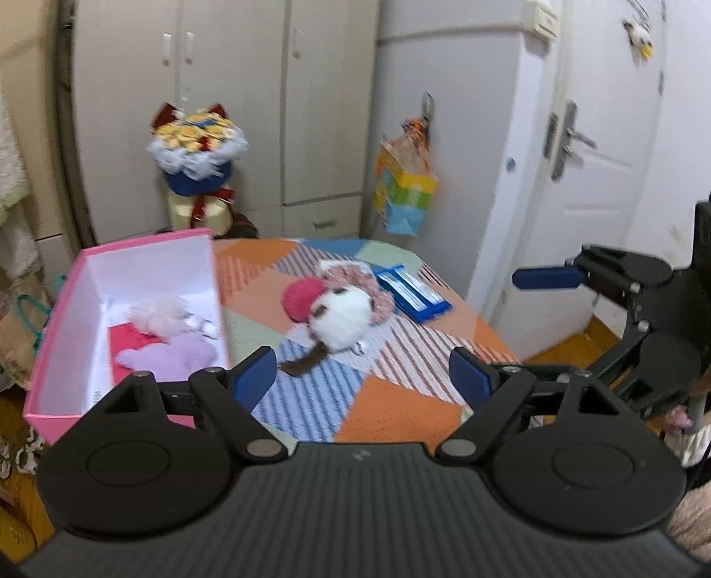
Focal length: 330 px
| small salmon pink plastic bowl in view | No. |
